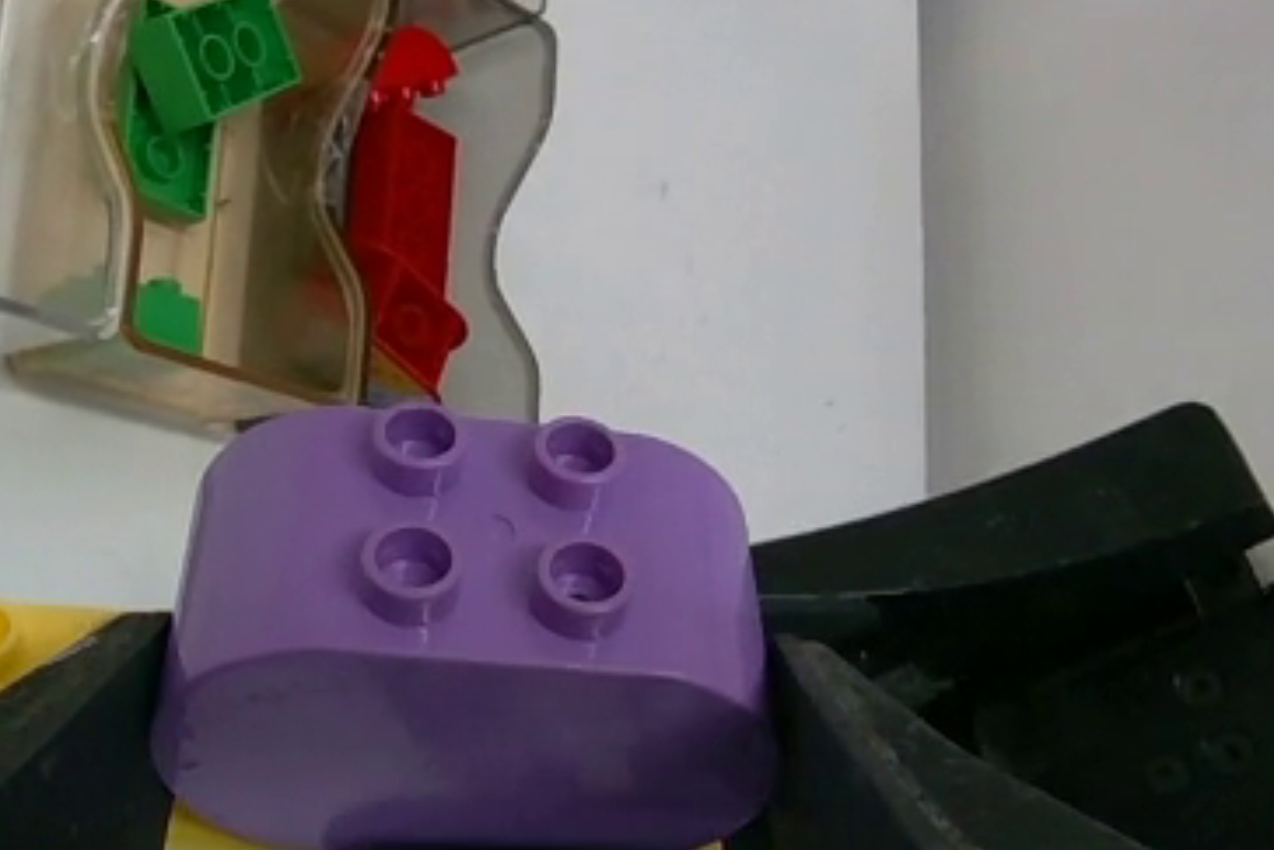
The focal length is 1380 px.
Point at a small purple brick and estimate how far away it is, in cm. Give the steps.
Position in the image: (467, 631)
Endpoints: (177, 627), (762, 634)
Size in pixels = sqrt((762 - 177)^2 + (634 - 627)^2) = 585 px
True size: about 5.7 cm
Distance = focal length * true size / size in pixels = 1380 * 5.7 / 585 = 13.4 cm
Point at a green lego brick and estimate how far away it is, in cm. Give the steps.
Position in the image: (211, 57)
Endpoints: (193, 9), (234, 110)
Size in pixels = sqrt((234 - 193)^2 + (110 - 9)^2) = 109 px
True size: about 3.1 cm
Distance = focal length * true size / size in pixels = 1380 * 3.1 / 109 = 39.2 cm
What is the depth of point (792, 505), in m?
0.718
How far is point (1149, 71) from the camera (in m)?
0.847
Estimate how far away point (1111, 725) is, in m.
0.184
